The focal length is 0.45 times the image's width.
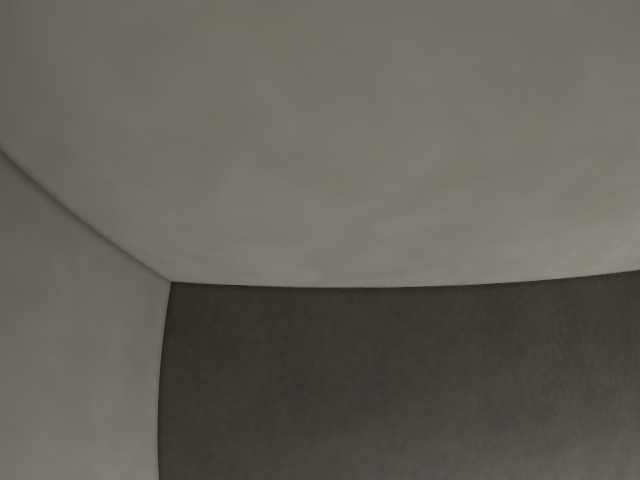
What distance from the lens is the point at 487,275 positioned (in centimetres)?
138.8

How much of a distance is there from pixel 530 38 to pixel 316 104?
0.398 meters

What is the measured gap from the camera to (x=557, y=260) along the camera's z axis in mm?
1184

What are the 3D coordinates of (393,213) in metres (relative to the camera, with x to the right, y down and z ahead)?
(0.217, -0.078, 0.825)

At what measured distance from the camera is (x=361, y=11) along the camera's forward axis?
30.8 cm

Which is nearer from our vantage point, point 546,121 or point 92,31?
point 92,31

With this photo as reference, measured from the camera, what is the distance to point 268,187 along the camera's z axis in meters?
0.720

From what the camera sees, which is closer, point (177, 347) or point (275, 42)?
point (275, 42)

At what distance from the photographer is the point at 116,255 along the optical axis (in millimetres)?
1110

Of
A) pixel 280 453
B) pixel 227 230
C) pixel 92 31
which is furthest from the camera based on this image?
pixel 280 453

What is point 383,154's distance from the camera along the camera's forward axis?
1.948 feet

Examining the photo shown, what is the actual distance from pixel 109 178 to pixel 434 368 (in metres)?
1.664

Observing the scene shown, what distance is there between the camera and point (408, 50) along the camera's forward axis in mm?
361

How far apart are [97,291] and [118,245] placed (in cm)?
24.8

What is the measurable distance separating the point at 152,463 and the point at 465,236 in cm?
198.4

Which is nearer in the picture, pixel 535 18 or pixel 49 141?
pixel 535 18

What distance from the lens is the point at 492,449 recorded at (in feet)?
3.666

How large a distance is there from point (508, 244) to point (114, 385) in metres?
1.867

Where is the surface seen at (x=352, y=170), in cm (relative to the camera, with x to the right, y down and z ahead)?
(7.6, -16.2, 65.0)

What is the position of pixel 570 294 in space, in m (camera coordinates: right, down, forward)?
(1.779, 0.387, 1.459)

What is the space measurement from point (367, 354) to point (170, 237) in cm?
111.4

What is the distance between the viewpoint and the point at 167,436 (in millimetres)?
1221

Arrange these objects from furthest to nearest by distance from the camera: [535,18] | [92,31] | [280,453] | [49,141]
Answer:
[280,453] → [49,141] → [92,31] → [535,18]
